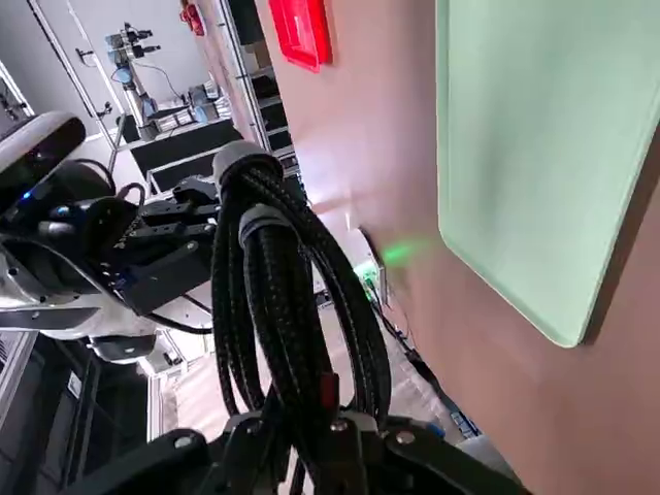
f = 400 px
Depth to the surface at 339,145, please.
The camera is 1016 millimetres from the surface at 339,145.
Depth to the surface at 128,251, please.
The camera is 253 millimetres from the surface at 128,251.
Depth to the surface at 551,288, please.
The camera is 451 millimetres from the surface at 551,288.
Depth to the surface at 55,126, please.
The camera is 280 millimetres from the surface at 55,126.
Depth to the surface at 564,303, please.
The camera is 438 millimetres from the surface at 564,303.
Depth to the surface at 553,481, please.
The camera is 616 millimetres from the surface at 553,481.
